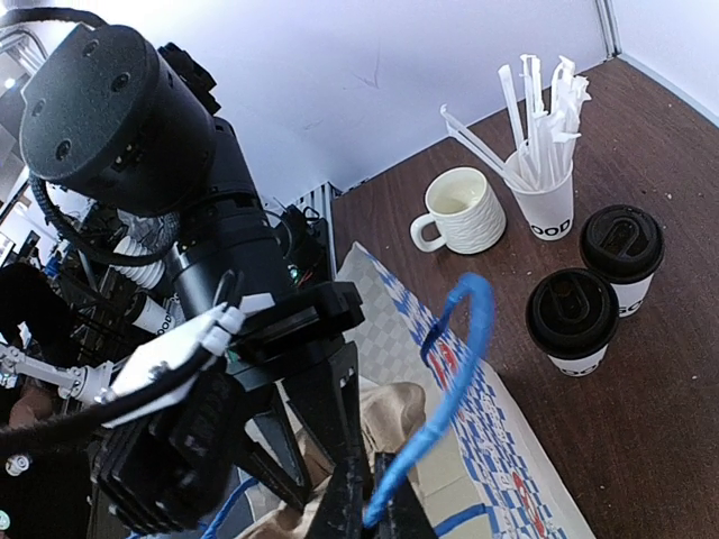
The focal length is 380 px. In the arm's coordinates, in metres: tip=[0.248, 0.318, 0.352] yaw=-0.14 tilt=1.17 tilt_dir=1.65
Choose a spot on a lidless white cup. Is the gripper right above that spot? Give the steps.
Lidless white cup: at (547, 210)
Spot straight below the gripper: (527, 503)
Offset right in the picture ≈ 0.110 m
Offset up in the picture ≈ 0.306 m
Picture right, in the arm's axes = (cos(yaw), sin(yaw)) = (cos(-0.14), sin(-0.14)) = (0.990, -0.140)
Picture up, in the arm's axes = (-sin(yaw), cos(yaw)) = (0.140, 0.990)
Move = offset right × picture right + offset up × picture up = 0.110 × (0.990, -0.140) + 0.306 × (0.140, 0.990) = (0.152, 0.288) m
Target = tip + move = (0.248, 0.318) + (0.152, 0.288) = (0.400, 0.606) m
Distance to move = √(0.152² + 0.288²) = 0.326 m
Lined up (within 0.02 m)? 0.326 ≥ 0.02, so no
